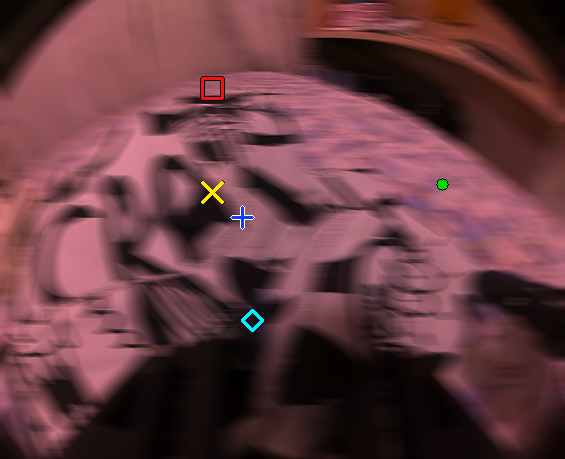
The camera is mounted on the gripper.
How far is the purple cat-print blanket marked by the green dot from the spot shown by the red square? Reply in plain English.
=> I get 0.760m.
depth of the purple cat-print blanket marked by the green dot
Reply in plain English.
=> About 0.228m from the camera.
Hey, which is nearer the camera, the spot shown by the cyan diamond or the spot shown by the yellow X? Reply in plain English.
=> The spot shown by the cyan diamond.
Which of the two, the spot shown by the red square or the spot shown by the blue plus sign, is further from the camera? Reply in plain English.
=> the spot shown by the red square
